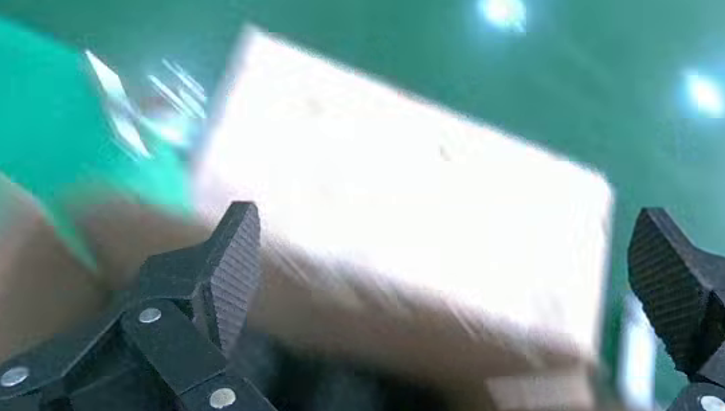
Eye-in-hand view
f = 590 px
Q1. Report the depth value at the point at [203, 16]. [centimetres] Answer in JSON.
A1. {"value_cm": 45.8}

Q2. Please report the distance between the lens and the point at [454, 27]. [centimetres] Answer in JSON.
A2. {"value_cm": 50.7}

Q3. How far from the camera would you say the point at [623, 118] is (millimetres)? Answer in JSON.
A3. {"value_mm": 526}

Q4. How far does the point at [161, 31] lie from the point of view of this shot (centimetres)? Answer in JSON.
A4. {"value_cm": 44.7}

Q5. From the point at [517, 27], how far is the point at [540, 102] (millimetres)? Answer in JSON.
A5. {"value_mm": 74}

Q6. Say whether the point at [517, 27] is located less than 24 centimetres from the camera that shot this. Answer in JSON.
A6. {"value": false}

